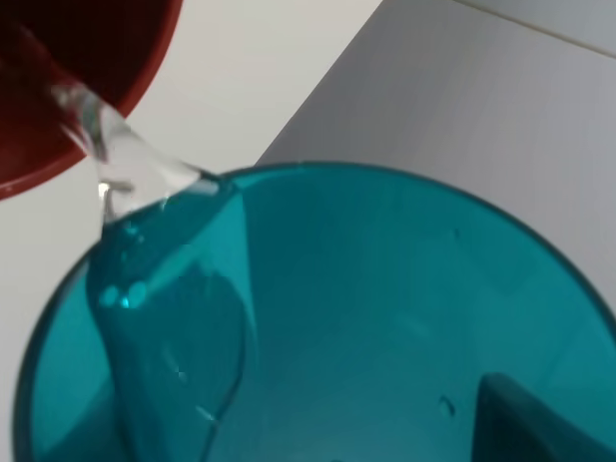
the surface at (380, 32) z-depth (inches) = 19
the surface at (458, 60) depth (from camera) (inches) = 18
depth reading for the surface at (607, 257) (inches) = 16
the surface at (490, 89) observed depth (inches) = 18
the surface at (600, 136) depth from viewpoint (inches) = 17
depth reading for the surface at (498, 58) (inches) = 18
